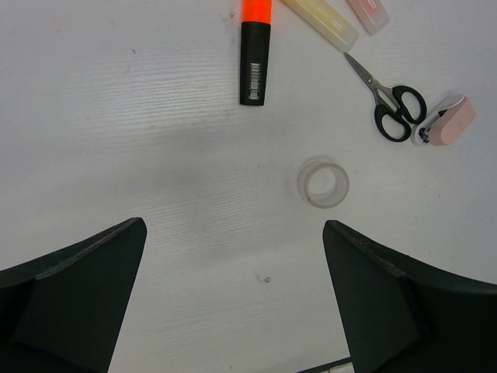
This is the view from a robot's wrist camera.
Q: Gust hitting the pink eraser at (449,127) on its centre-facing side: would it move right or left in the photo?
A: Right.
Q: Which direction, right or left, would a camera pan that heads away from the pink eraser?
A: Left.
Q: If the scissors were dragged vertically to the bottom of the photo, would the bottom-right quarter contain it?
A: Yes.
